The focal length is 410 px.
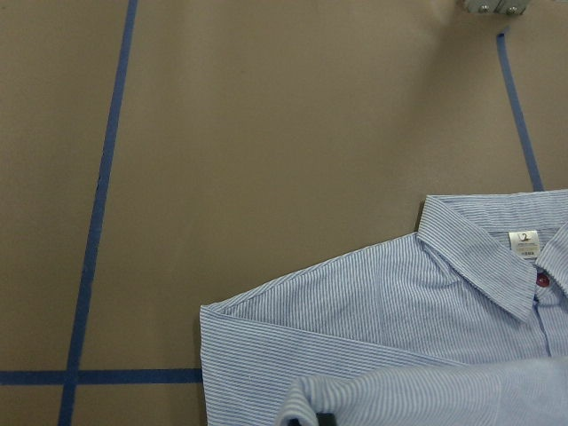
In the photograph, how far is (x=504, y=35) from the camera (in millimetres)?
452

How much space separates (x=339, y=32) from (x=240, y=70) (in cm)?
11.7

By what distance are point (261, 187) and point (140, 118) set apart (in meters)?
0.135

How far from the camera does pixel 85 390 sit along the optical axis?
0.302m

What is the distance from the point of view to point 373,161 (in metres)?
0.386

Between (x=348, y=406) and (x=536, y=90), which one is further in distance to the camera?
(x=536, y=90)

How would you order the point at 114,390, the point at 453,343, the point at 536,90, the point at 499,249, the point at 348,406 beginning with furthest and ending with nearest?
the point at 536,90
the point at 499,249
the point at 453,343
the point at 114,390
the point at 348,406

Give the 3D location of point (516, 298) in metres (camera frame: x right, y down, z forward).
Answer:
(0.189, 0.068, 0.336)

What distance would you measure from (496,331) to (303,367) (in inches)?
6.19

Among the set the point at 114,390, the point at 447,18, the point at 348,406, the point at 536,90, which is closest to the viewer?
the point at 348,406

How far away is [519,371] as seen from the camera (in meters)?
0.263

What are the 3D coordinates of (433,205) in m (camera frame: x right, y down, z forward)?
(0.131, -0.009, 0.363)

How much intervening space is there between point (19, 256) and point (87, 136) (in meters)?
0.121

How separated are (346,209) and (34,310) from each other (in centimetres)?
26.7

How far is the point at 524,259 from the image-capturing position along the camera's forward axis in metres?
0.353

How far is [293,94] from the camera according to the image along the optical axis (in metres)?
0.410

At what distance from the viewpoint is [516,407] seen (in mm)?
251

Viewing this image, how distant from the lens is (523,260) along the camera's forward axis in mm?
353

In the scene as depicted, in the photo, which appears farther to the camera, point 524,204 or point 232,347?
point 524,204

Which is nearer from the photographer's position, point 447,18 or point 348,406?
point 348,406

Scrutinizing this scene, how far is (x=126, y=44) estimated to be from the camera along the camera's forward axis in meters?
0.423

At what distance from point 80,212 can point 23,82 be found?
0.157 meters

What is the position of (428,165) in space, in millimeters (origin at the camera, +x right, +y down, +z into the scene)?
(135, -47, 388)
